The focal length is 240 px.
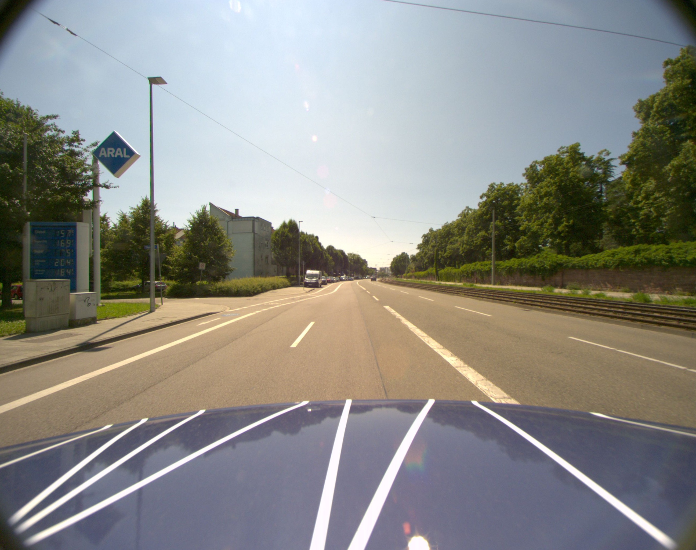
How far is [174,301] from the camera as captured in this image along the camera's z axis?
60.1 feet

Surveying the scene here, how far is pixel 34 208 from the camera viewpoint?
374 inches

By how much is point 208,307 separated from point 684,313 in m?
22.5

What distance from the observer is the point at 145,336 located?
284 inches

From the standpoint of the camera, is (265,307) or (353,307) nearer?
(353,307)

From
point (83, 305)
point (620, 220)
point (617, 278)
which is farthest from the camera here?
point (620, 220)

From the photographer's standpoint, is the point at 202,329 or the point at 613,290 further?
the point at 613,290

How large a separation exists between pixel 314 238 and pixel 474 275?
105ft

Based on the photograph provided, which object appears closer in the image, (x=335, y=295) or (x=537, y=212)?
(x=335, y=295)

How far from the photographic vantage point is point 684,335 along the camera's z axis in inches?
266

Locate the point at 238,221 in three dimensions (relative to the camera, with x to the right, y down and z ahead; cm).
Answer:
(-1796, -902, 3947)

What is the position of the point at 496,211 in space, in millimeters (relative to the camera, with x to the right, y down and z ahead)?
(22734, -10272, 37886)

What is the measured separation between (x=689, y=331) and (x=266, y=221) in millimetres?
44696

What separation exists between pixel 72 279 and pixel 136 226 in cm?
2198

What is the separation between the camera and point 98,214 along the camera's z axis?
11.3m

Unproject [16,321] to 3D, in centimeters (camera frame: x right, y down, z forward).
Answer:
(-1181, 155, 866)

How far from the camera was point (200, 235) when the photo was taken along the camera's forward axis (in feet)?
79.5

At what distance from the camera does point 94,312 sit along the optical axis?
7.81 meters

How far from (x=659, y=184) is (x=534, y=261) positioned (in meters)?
10.1

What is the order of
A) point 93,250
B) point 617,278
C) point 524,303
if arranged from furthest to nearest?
1. point 617,278
2. point 524,303
3. point 93,250

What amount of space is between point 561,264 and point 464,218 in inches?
1116

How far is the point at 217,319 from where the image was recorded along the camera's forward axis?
10.2 metres

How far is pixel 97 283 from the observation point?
11291 mm
